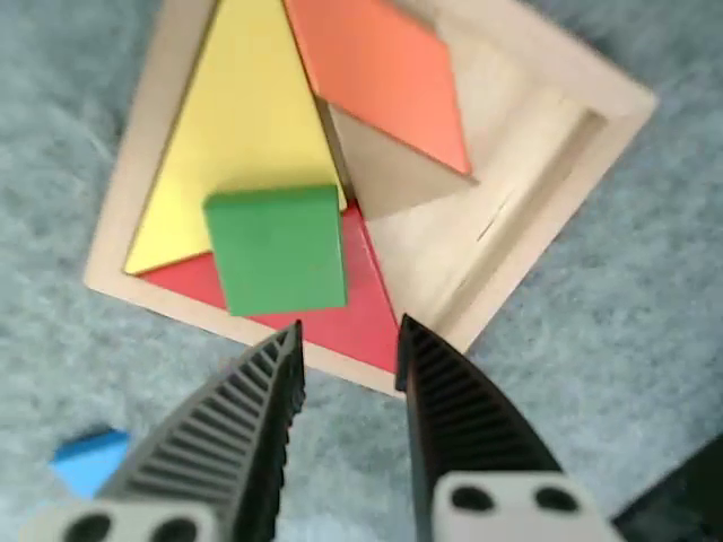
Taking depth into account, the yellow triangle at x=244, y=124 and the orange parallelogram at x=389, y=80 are 3.4 cm apart.
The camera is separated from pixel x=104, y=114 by 12.3 cm.
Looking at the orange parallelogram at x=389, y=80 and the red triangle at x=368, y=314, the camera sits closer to the orange parallelogram.
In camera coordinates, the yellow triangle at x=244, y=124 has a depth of 11.7 cm.
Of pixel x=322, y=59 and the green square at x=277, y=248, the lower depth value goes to pixel x=322, y=59.
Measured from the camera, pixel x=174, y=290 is 14.8 cm away.
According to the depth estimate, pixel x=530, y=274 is 16.2 cm from the camera.
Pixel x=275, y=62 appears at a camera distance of 11.0 cm.
